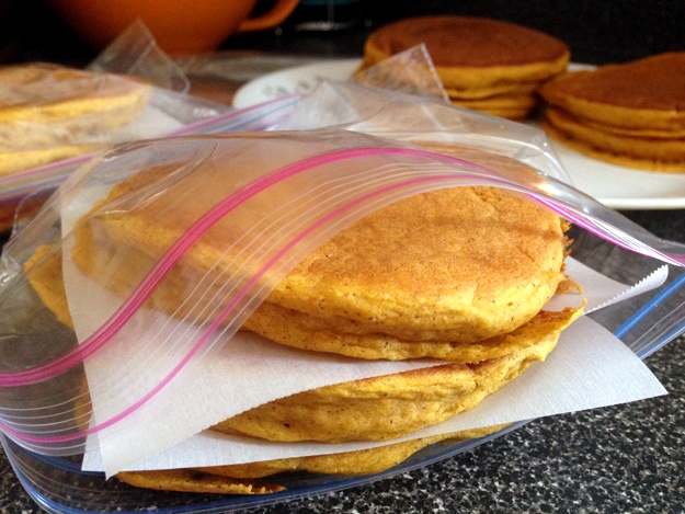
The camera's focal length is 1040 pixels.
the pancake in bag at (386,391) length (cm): 12.8
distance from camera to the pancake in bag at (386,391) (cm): 25.0
